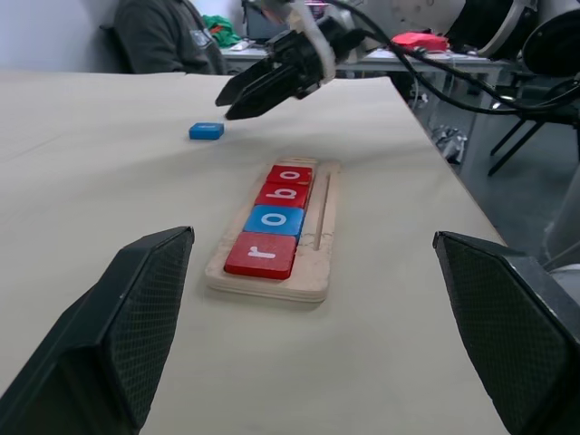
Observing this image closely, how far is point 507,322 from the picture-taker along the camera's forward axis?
6.9cm

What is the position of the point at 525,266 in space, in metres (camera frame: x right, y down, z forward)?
(0.047, 0.009, 0.071)

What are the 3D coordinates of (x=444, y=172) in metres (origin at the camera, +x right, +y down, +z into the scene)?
(0.135, -0.042, 0.310)

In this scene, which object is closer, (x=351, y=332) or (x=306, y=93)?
(x=351, y=332)

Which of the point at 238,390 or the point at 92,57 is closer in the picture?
the point at 238,390

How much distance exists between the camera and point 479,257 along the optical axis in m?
0.08

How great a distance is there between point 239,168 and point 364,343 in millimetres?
201

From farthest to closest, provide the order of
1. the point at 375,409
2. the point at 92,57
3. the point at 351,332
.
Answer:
the point at 92,57 → the point at 351,332 → the point at 375,409

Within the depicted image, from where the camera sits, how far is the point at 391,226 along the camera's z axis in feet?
0.75

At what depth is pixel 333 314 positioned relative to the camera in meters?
0.16

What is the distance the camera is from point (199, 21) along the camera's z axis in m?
0.99

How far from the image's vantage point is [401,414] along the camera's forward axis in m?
0.12

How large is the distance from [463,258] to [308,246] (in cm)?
11.6

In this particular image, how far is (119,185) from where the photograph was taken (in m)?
0.28

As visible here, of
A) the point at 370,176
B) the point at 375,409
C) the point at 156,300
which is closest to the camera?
the point at 156,300

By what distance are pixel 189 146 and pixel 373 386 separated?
0.968 feet

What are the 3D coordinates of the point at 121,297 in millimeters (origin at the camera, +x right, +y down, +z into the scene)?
(-29, 14, 62)

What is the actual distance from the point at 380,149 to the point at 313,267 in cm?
21.6

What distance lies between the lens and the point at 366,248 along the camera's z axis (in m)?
0.21

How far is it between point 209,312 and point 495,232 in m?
0.18

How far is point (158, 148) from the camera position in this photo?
0.35m

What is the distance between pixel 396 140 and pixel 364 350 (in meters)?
0.29

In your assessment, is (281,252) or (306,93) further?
(306,93)
